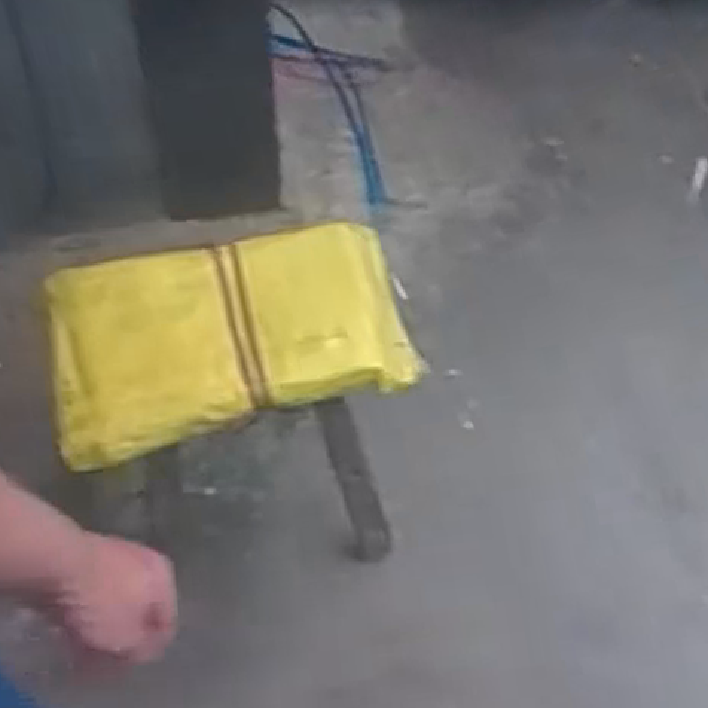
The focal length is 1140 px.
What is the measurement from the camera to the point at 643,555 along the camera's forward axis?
1.514 meters

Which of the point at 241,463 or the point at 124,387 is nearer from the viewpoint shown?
the point at 124,387

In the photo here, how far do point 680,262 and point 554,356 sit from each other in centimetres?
34.3

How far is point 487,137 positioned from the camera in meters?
1.958

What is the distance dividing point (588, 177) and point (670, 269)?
0.228 m

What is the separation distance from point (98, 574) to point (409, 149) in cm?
142.8

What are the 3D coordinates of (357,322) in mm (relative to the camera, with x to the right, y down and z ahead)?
(4, -35, 1250)

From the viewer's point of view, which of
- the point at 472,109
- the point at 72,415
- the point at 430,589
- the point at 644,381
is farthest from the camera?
the point at 472,109

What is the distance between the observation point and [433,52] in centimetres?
214.3

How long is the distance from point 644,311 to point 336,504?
61.5 centimetres

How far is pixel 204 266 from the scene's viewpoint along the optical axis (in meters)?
1.289

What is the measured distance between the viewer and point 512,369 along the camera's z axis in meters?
1.693

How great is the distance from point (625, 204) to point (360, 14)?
61.5 cm

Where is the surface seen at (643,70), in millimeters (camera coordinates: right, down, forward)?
(540, -529, 2090)

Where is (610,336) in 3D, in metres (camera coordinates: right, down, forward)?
(0.397, -0.027, 1.754)

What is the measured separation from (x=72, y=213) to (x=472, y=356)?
62.6 centimetres

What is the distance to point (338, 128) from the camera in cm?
194.6

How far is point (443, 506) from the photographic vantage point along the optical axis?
156.5cm

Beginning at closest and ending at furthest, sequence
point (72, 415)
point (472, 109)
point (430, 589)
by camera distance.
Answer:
point (72, 415), point (430, 589), point (472, 109)

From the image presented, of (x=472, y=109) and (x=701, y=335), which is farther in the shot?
(x=472, y=109)

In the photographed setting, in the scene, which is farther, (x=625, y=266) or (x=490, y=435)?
(x=625, y=266)

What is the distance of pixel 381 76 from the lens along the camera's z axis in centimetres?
203.4

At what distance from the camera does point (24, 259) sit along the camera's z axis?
164.7cm
